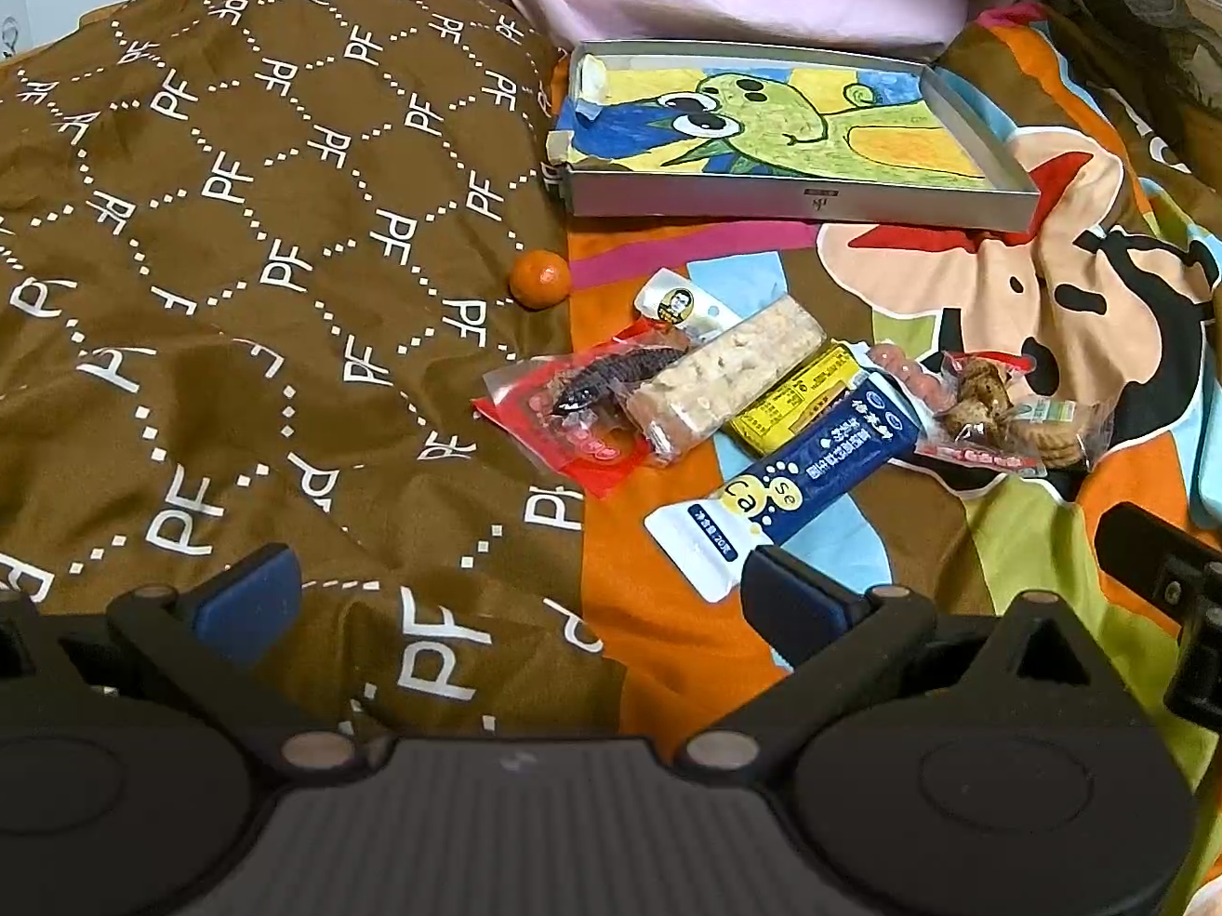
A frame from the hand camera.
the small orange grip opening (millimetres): 37
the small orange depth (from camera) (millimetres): 404
